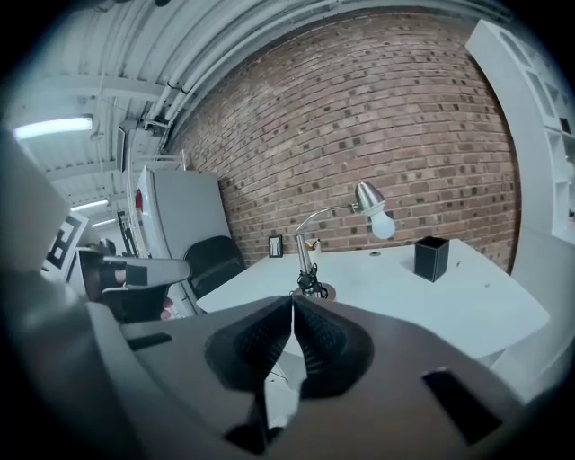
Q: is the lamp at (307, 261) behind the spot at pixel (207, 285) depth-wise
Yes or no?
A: no
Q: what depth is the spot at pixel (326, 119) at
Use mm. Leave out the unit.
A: 616
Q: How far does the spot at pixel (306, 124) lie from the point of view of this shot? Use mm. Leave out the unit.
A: 669
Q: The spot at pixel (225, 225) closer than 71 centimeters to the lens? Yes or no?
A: no
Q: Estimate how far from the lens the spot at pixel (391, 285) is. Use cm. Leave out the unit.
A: 37.2
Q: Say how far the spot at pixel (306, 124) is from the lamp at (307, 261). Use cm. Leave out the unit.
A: 76.2
